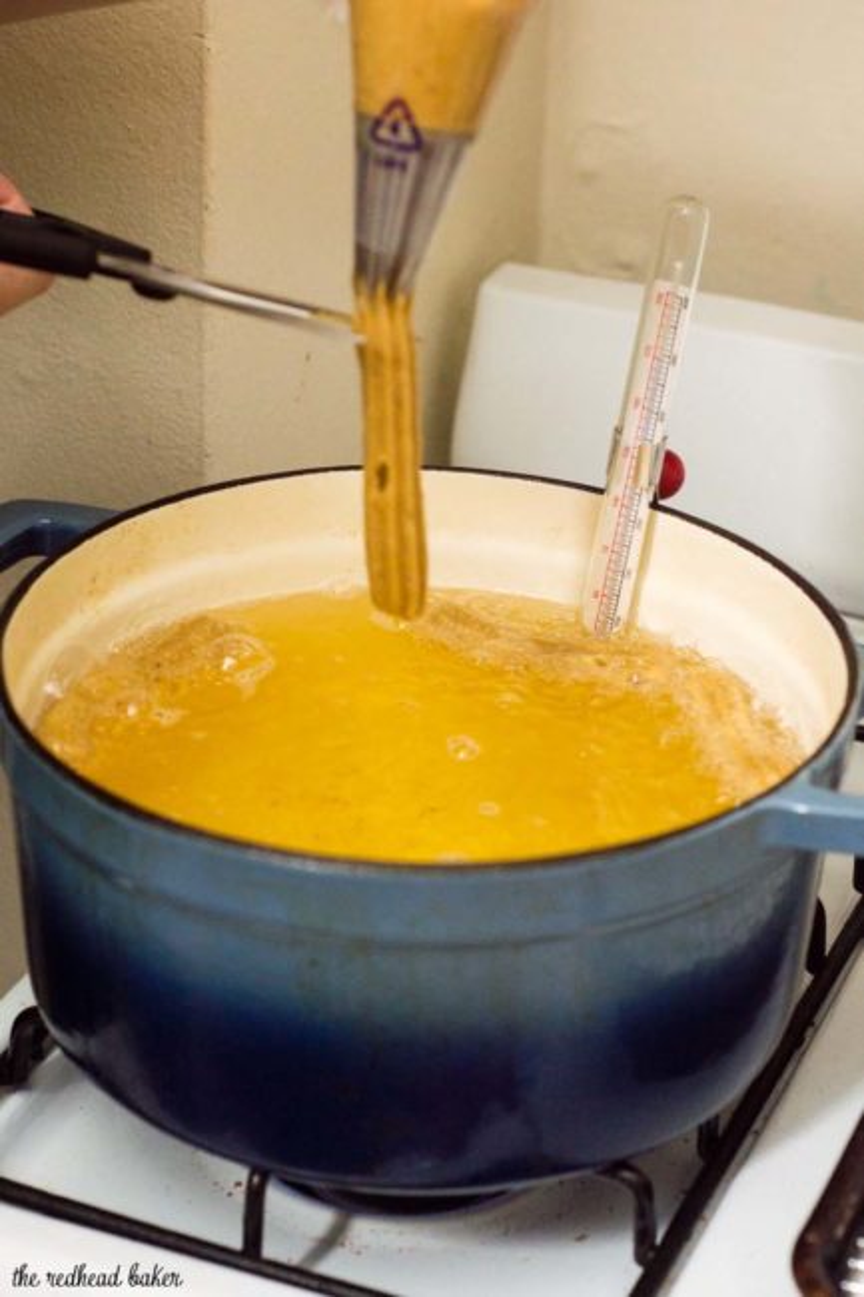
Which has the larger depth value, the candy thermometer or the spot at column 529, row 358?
spot at column 529, row 358
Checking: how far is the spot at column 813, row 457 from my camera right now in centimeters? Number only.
98.4
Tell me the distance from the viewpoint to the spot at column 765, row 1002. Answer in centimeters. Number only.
73.3
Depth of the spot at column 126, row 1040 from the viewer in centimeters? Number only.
71.2
